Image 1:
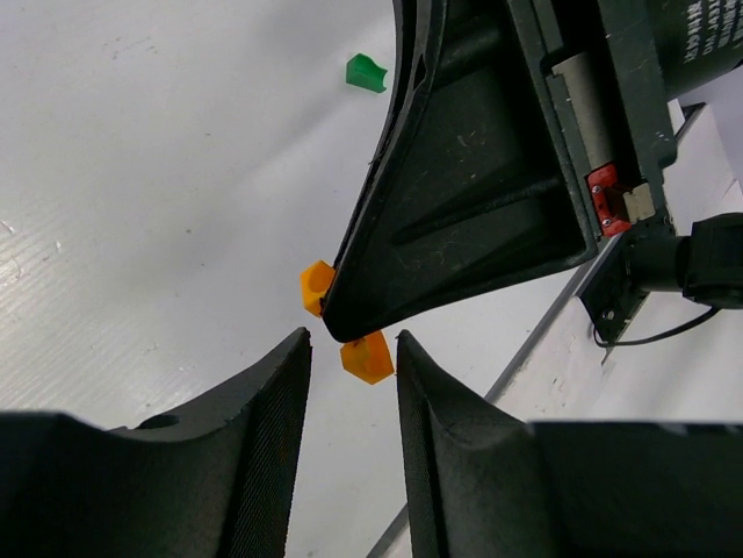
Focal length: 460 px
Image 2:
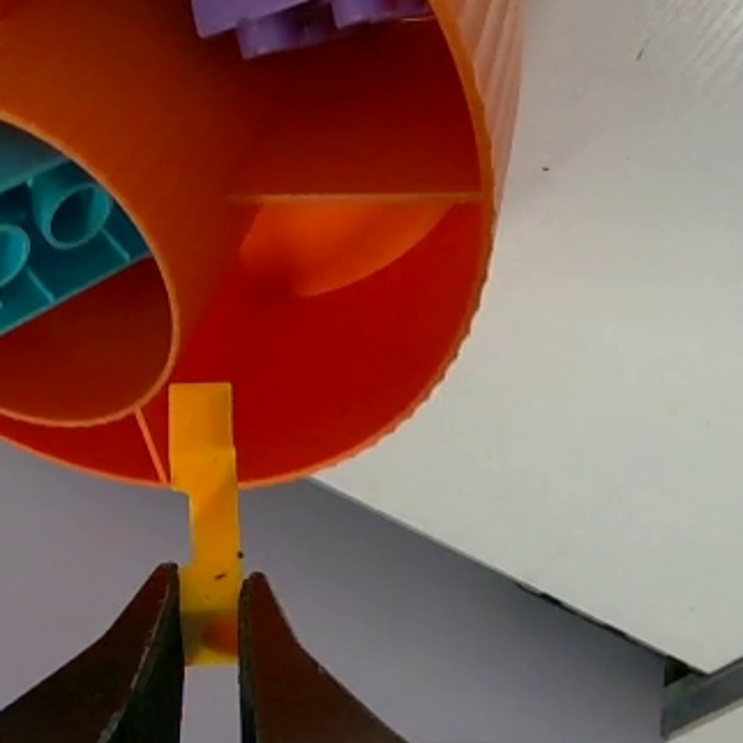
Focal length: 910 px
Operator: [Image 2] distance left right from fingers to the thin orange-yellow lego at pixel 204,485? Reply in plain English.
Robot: Just about 0.1 cm left.
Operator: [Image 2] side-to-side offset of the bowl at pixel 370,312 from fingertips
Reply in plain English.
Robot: It comes to 3.3 cm right.
